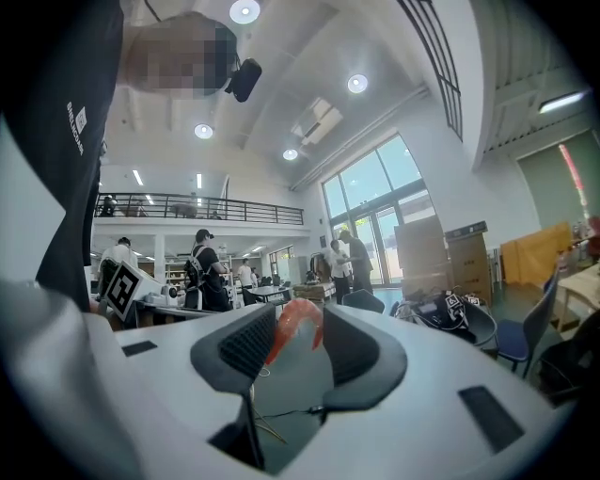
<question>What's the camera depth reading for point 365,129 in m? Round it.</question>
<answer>3.2 m</answer>
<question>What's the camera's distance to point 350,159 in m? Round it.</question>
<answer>4.3 m</answer>
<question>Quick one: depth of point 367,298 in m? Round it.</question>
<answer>1.1 m</answer>
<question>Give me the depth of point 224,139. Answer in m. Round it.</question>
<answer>3.8 m</answer>
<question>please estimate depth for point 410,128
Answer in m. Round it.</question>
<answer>2.6 m</answer>
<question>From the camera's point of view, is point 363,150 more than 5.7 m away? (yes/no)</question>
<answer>no</answer>
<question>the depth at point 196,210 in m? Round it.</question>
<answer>3.8 m</answer>
